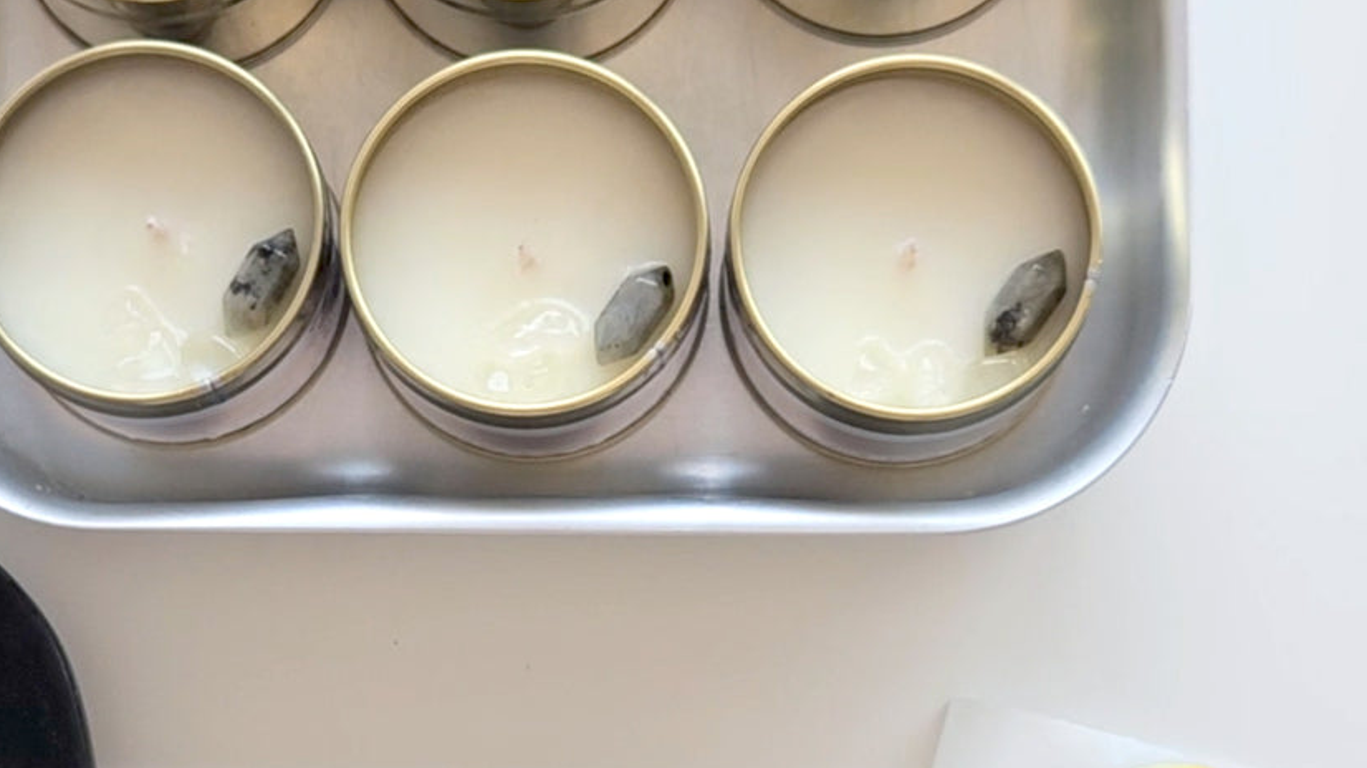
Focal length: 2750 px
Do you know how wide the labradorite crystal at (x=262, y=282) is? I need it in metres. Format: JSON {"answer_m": 0.012}
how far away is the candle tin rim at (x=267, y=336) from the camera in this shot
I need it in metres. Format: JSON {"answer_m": 0.554}
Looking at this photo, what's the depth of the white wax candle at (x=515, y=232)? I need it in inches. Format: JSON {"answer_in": 22.5}
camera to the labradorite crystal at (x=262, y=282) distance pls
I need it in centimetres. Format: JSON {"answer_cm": 56.1}
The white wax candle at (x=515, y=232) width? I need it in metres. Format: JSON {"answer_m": 0.071}
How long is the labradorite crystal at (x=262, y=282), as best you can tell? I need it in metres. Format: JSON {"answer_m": 0.024}
